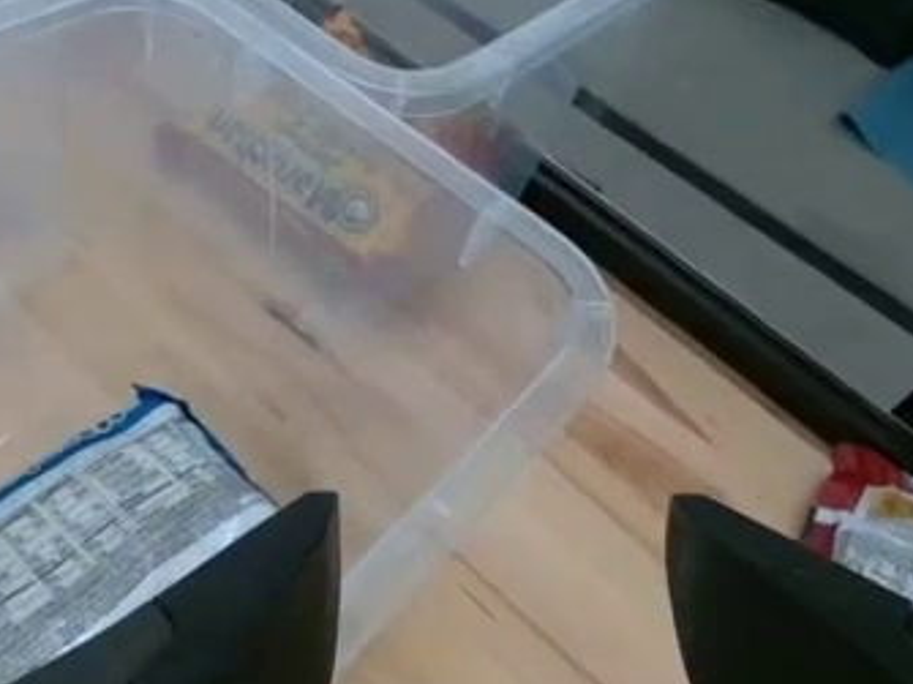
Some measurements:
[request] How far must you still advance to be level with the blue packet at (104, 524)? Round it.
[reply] 12 cm
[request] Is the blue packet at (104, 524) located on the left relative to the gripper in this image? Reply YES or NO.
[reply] YES
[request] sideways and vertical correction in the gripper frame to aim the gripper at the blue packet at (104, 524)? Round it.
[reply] left: 10 cm / down: 7 cm
